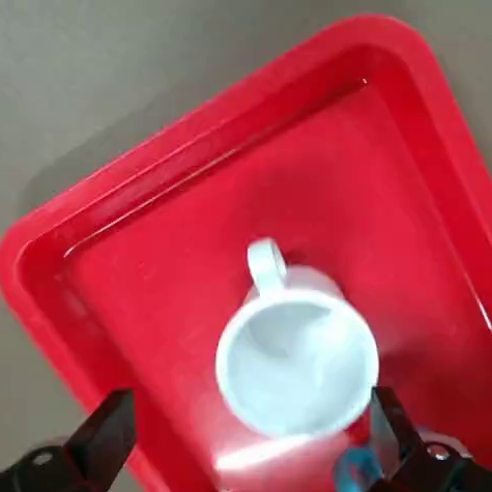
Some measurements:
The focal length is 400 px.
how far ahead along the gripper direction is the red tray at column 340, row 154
3.5 in.
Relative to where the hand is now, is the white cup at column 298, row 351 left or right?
Right.
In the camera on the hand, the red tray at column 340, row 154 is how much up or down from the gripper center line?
Up by 4.0 in.
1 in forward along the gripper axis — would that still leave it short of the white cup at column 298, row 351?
Yes.
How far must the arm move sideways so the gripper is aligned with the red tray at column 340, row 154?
Right by 1.7 in.
